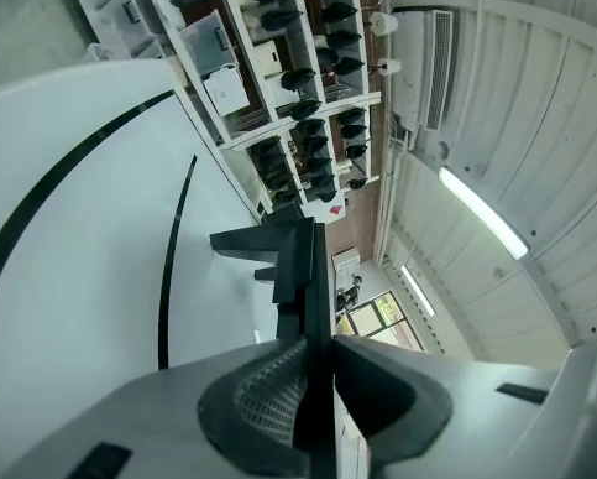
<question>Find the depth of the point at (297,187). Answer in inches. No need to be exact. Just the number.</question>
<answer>85</answer>
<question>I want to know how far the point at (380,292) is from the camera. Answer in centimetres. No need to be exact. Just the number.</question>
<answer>531</answer>
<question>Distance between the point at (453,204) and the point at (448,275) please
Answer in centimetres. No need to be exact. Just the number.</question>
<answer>150</answer>
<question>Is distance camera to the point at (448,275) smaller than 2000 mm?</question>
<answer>no</answer>
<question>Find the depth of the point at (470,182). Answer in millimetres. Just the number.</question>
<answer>1756</answer>
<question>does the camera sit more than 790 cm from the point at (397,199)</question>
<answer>no</answer>
